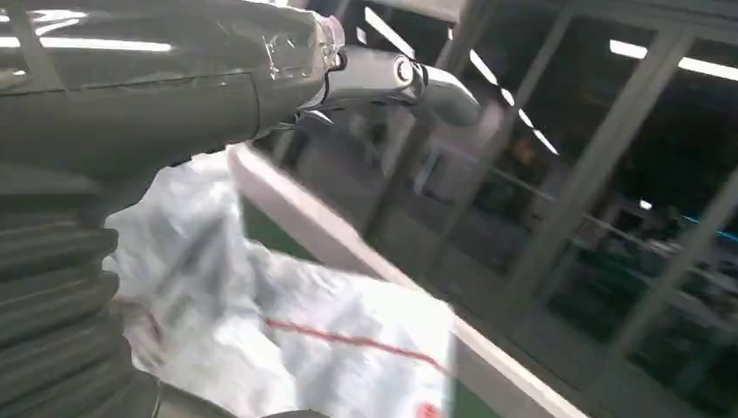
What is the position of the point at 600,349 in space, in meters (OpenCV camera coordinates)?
(1.330, 0.808, 2.104)

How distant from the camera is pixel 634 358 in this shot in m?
2.01

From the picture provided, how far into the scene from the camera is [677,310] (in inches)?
75.60

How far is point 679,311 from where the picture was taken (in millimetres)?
1917

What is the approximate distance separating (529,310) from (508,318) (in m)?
0.14

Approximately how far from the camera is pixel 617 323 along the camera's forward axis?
6.803 feet

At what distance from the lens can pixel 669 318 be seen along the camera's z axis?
1937 mm

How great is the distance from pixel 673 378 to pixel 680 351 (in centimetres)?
14.4

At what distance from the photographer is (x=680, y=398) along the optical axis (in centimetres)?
188.4

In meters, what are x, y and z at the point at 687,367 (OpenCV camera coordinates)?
(1.643, 0.817, 1.878)

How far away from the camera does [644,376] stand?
197.8 cm

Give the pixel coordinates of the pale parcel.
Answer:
(280, 350)

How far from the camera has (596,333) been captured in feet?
6.98

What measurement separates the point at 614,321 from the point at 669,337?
0.830ft
